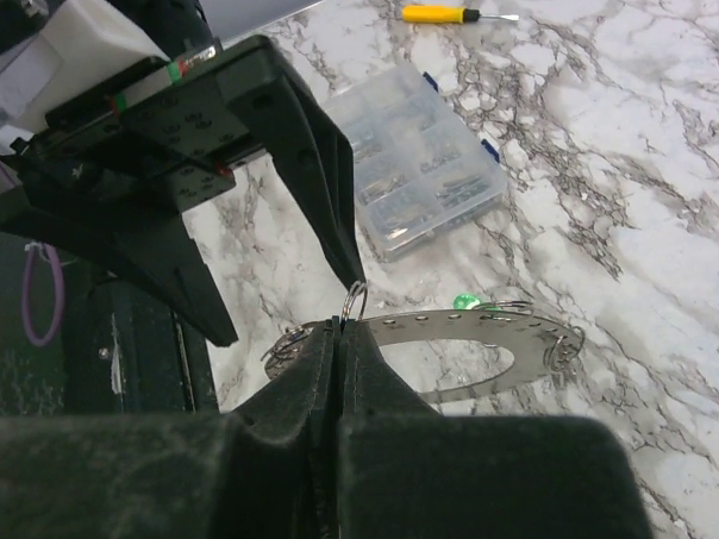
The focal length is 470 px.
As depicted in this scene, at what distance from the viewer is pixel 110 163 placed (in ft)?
0.651

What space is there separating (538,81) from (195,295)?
464mm

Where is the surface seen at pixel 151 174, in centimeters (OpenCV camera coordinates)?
(-9.3, -4.3, 21.0)

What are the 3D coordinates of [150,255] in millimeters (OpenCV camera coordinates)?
(-98, -7, 219)

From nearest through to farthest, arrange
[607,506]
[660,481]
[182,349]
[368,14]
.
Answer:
[607,506], [660,481], [182,349], [368,14]

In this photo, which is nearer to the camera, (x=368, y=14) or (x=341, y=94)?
(x=341, y=94)

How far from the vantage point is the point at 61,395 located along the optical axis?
47.4 cm

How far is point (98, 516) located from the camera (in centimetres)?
2.9

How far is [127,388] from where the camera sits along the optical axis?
0.462 meters

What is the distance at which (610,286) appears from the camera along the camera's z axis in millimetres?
404

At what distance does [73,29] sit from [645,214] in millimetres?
455

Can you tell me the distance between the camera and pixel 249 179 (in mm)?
553

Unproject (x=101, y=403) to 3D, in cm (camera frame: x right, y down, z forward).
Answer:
(-25.4, 13.3, 45.9)

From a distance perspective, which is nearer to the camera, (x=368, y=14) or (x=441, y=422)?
(x=441, y=422)

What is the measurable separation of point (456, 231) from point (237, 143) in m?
0.284

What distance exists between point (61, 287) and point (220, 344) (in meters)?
0.364

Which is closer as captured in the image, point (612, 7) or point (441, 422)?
point (441, 422)

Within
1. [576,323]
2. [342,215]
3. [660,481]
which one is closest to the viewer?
[342,215]

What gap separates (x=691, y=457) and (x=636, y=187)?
0.243m

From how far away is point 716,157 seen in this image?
43.6 centimetres

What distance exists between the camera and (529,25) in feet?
1.863

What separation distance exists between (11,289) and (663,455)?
0.683 meters

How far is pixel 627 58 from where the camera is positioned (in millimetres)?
512
